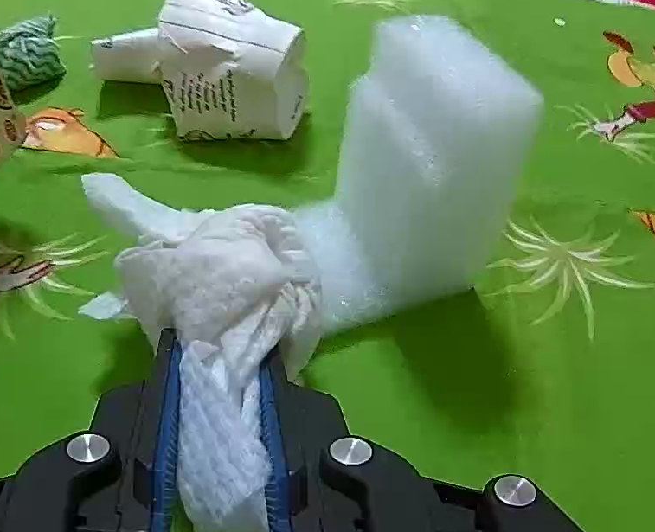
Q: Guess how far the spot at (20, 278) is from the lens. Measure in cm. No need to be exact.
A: 17 cm
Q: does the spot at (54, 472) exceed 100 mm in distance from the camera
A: Nope
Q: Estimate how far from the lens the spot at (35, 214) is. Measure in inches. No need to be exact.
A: 8 in
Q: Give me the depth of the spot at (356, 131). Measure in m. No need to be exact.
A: 0.16 m
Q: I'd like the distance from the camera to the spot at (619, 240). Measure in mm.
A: 208 mm
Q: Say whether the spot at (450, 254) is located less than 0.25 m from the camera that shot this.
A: Yep
